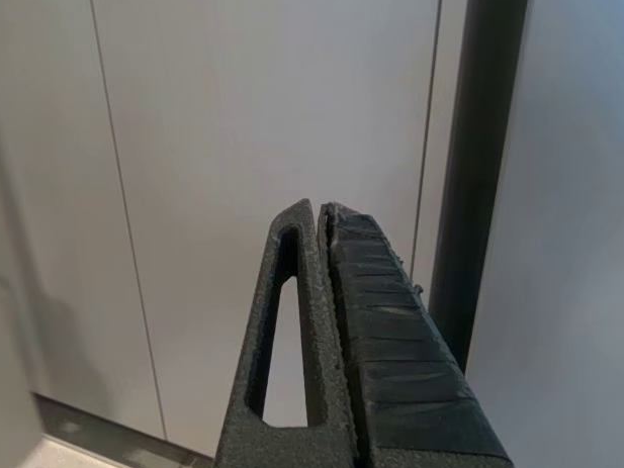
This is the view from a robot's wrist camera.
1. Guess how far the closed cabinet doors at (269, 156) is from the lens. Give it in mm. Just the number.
586
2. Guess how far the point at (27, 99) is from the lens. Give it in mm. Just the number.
653
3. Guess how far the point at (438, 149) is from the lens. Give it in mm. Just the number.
530
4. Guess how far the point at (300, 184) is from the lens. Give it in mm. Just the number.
588
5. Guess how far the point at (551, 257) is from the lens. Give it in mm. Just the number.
453
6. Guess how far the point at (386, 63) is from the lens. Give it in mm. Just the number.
509
